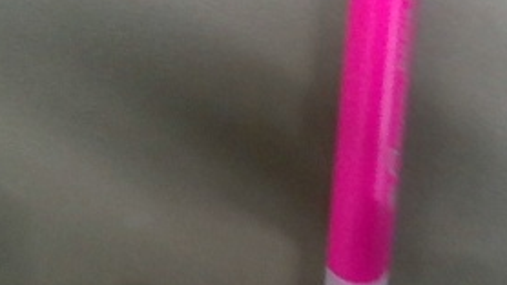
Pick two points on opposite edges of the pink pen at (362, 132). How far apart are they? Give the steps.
Real size ≈ 1.5 cm
Edges: (336, 130), (403, 137)
Apparent size = √((403 − 336)² + (137 − 130)²) = 67 px
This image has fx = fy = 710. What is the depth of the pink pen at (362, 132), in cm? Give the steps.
Depth = focal length × real size / apparent size = 710 × 1.5 / 67 = 15.9 cm
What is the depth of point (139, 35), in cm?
15.9
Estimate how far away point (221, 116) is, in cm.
16.3
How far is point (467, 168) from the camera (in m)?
0.17
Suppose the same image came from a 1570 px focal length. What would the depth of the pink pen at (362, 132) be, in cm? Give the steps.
Depth = focal length × real size / apparent size = 1570 × 1.5 / 67 = 35.1 cm
